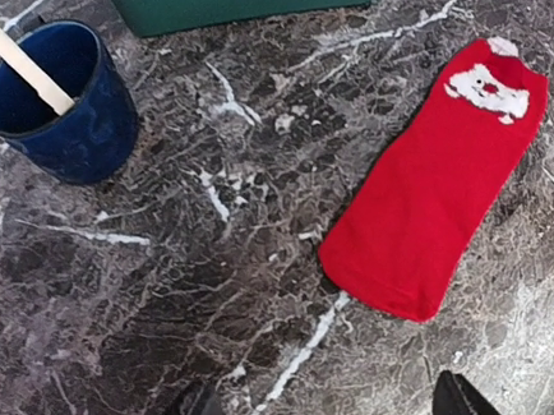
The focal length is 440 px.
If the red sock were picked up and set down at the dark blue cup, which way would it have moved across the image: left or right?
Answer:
left
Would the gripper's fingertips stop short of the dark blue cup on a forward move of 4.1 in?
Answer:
yes
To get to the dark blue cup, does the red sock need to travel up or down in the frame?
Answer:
up
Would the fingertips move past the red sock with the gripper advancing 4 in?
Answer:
no
